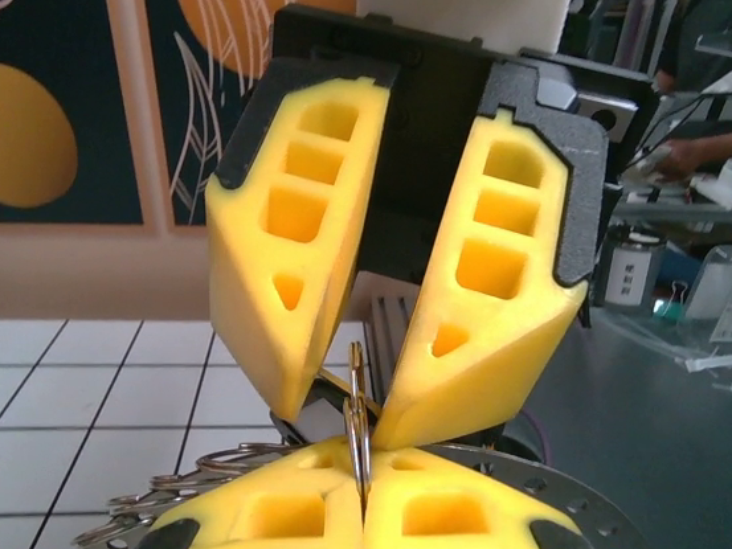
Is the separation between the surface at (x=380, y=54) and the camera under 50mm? No
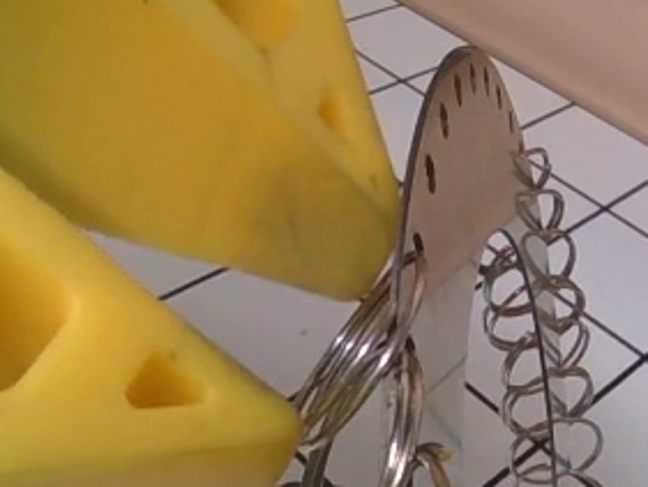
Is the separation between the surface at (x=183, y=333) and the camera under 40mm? No
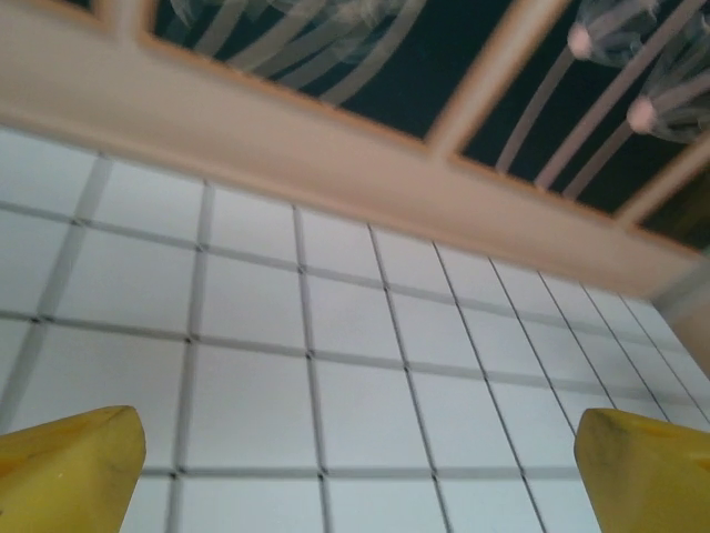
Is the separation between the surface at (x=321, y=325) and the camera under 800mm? Yes
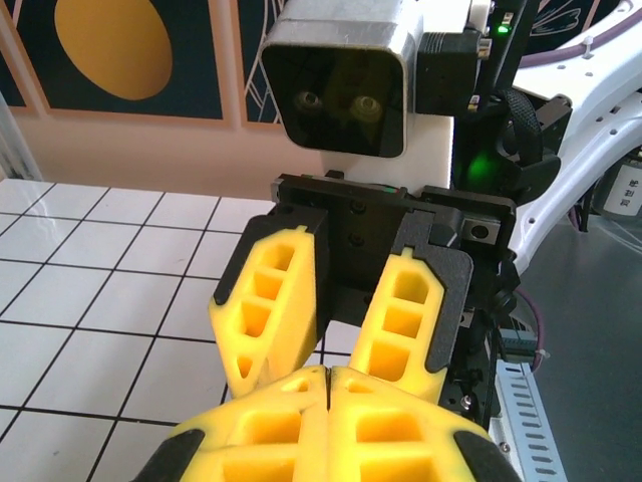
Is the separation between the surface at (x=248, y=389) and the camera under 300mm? Yes
